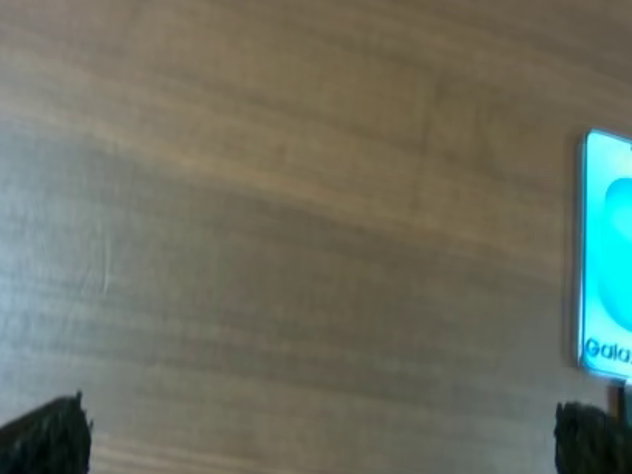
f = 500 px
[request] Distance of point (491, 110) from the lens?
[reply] I'd say 0.301 m.
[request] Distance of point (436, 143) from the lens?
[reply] I'd say 0.285 m.
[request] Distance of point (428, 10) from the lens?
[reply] I'd say 0.312 m.
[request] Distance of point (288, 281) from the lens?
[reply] I'd say 0.242 m.
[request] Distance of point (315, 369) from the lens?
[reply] I'd say 0.233 m.
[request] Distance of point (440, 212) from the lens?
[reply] I'd say 0.272 m.
